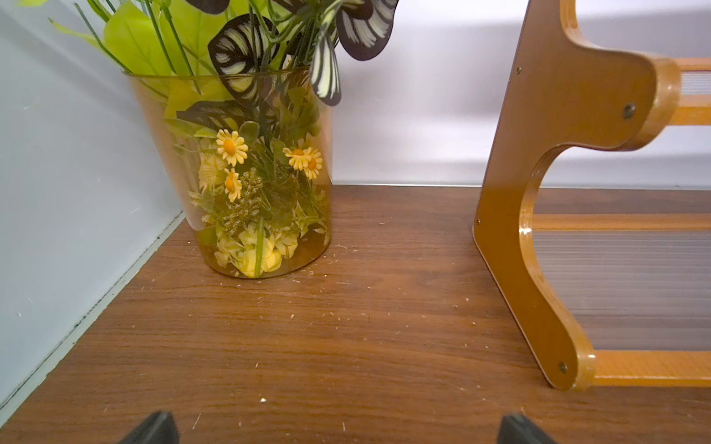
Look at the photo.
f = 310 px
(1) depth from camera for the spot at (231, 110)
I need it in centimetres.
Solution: Around 22.0 cm
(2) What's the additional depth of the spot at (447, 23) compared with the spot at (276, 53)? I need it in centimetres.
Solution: Around 19.6 cm
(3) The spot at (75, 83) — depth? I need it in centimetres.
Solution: Around 30.8 cm
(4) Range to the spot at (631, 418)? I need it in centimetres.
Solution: Around 19.0 cm
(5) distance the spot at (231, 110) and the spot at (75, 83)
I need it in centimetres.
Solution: Around 21.8 cm
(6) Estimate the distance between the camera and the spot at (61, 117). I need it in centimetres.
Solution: Around 29.2 cm
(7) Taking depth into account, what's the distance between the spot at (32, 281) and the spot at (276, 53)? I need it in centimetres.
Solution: Around 28.5 cm
